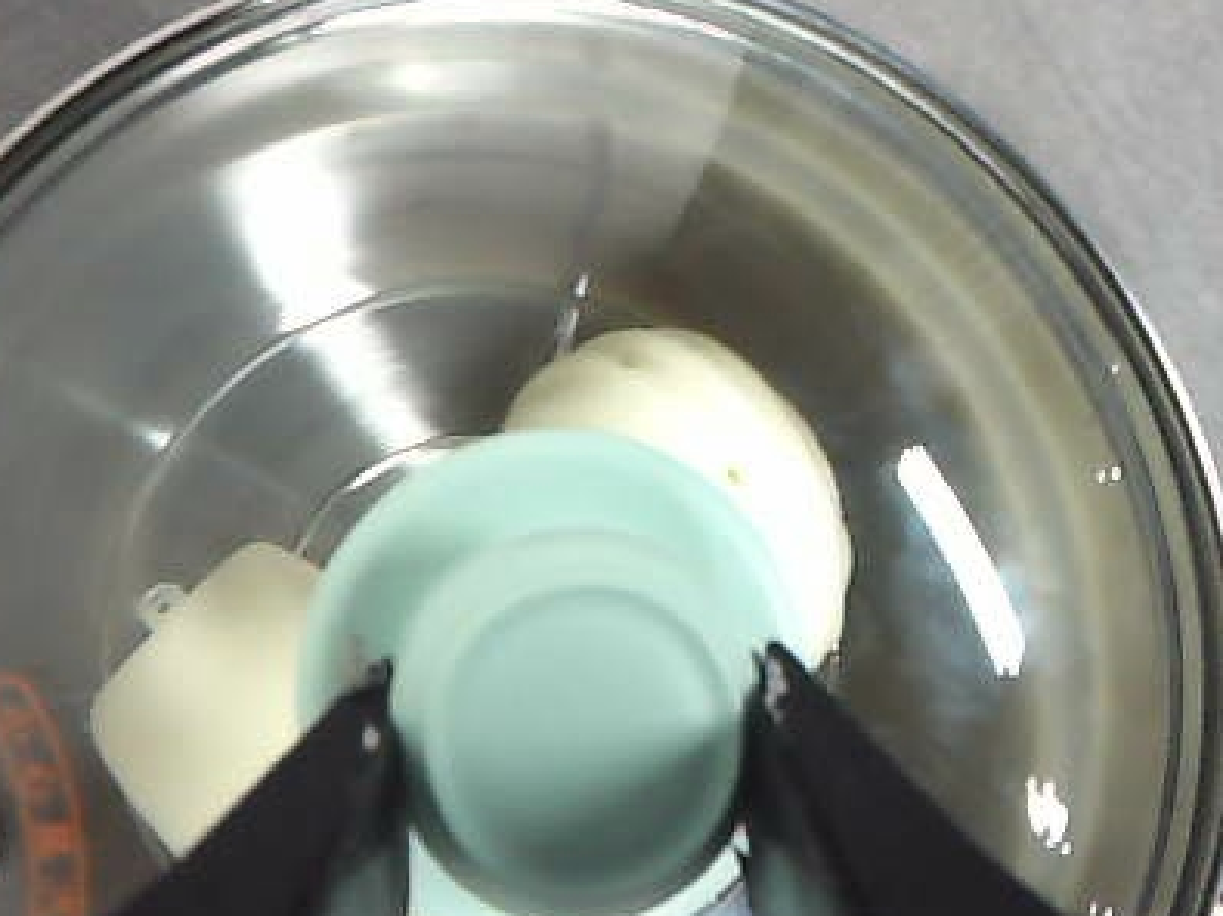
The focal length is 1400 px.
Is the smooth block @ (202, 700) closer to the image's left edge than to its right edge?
yes

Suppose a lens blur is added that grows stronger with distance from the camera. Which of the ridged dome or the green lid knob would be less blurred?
the green lid knob

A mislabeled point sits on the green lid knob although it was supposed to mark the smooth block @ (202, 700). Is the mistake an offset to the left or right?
right

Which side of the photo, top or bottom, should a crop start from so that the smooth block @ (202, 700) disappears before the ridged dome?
bottom

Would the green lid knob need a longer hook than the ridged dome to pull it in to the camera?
no

